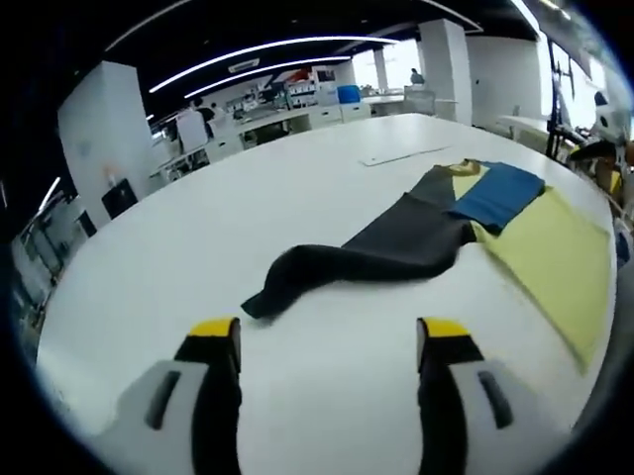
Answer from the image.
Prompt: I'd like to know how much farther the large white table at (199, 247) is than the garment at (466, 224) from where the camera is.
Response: Close to 81 millimeters.

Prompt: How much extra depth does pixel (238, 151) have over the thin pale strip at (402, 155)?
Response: Pixel (238, 151) sits 1476 millimeters further back.

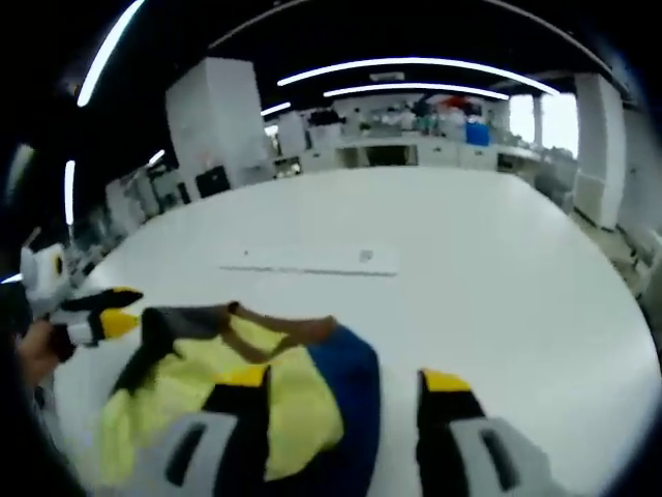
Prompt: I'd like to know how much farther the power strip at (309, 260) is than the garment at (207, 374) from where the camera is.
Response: Close to 154 millimeters.

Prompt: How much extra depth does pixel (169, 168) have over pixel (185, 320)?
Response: Pixel (169, 168) sits 1944 millimeters further back.

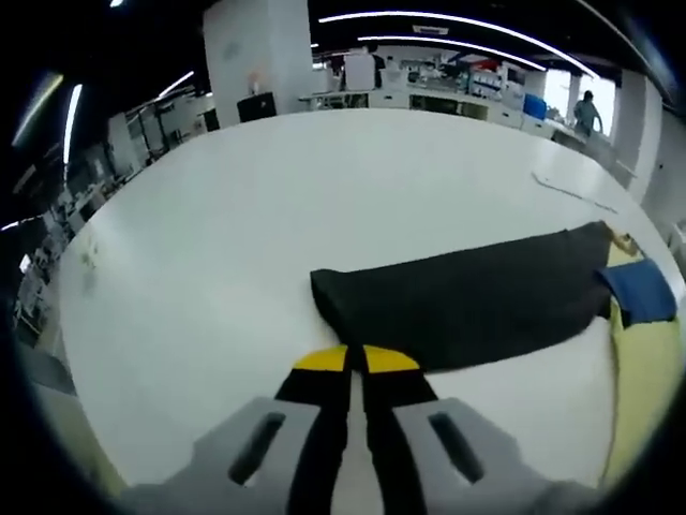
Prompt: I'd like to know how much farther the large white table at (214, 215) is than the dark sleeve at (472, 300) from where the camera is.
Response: Close to 129 millimeters.

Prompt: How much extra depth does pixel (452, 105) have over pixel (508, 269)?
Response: Pixel (452, 105) sits 2224 millimeters further back.

